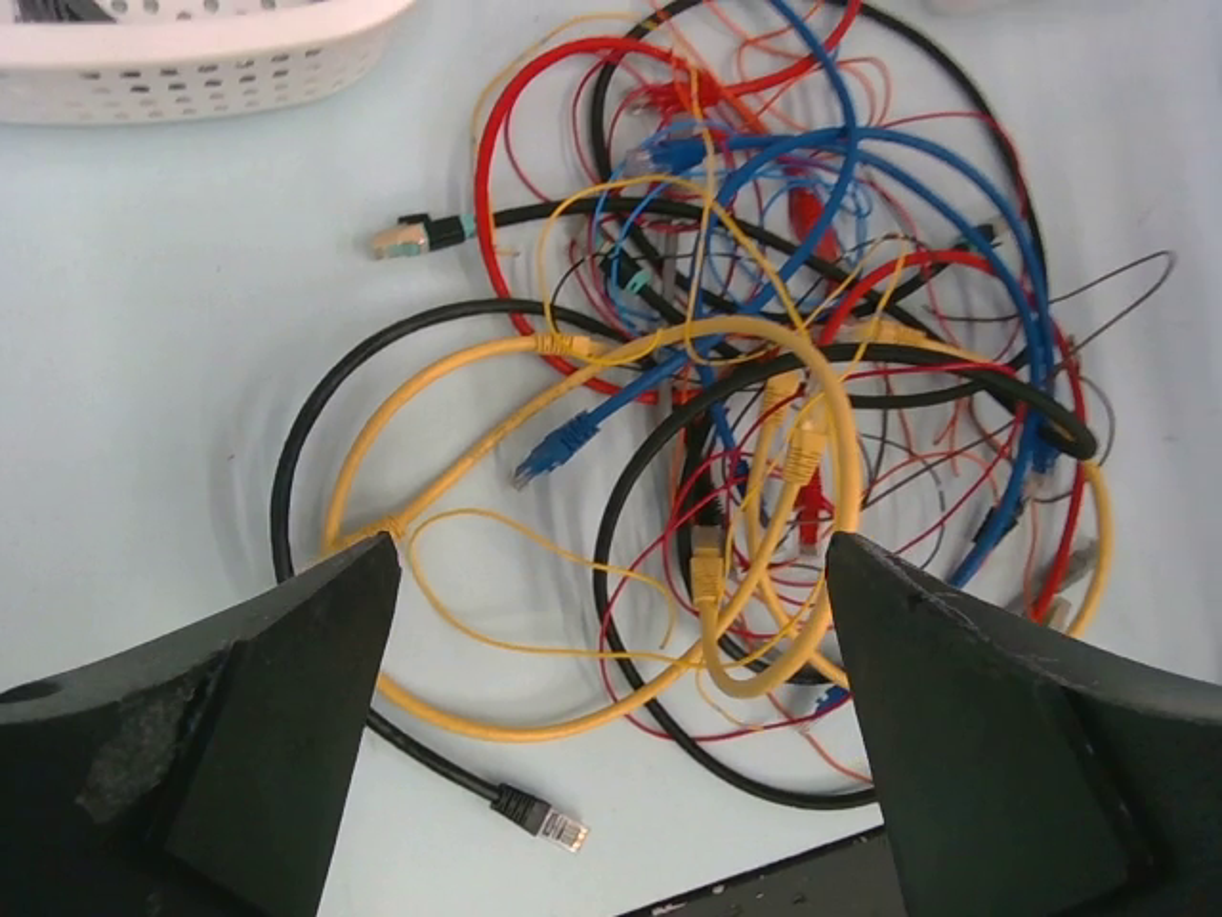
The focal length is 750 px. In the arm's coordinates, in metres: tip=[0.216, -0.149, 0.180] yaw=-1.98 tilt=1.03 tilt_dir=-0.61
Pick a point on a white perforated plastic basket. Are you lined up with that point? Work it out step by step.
White perforated plastic basket: at (180, 58)
Where the gripper would land if lowered straight down: (483, 554)
Error right in the image ≈ -0.101 m
Error up in the image ≈ 0.143 m
Image right, in the arm's axes = (cos(yaw), sin(yaw)) = (cos(-1.98), sin(-1.98)) = (-0.398, -0.917)
Image up, in the arm's axes = (-sin(yaw), cos(yaw)) = (0.917, -0.398)
Move = error right * image right + error up * image up = -0.101 * (-0.398, -0.917) + 0.143 * (0.917, -0.398) = (0.171, 0.036) m
Target = tip + move = (0.216, -0.149) + (0.171, 0.036) = (0.387, -0.113) m
Distance to move = sqrt(0.171^2 + 0.036^2) = 0.175 m
Lined up (within 0.02 m)? 0.175 >= 0.02, so no
